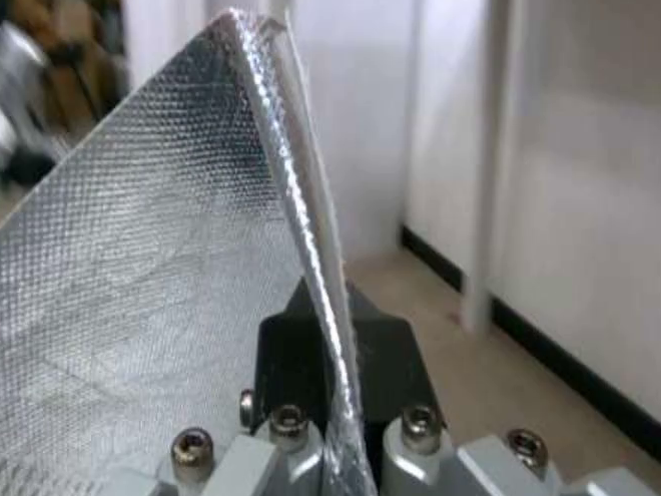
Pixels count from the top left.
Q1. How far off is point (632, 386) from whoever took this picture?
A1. 896mm.

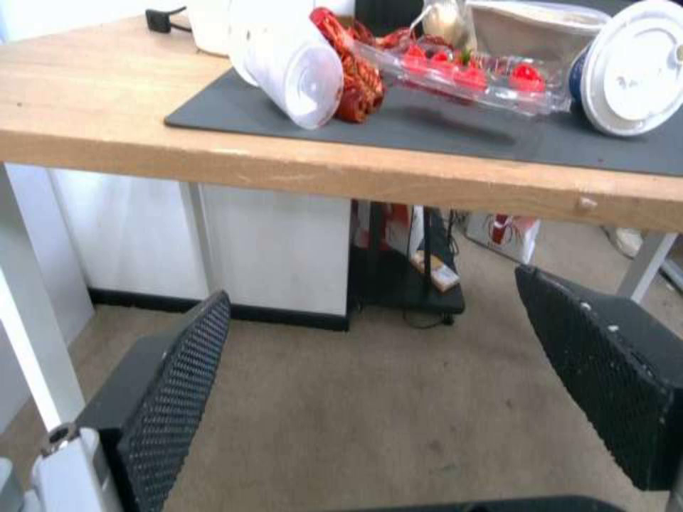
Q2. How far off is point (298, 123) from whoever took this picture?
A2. 294mm.

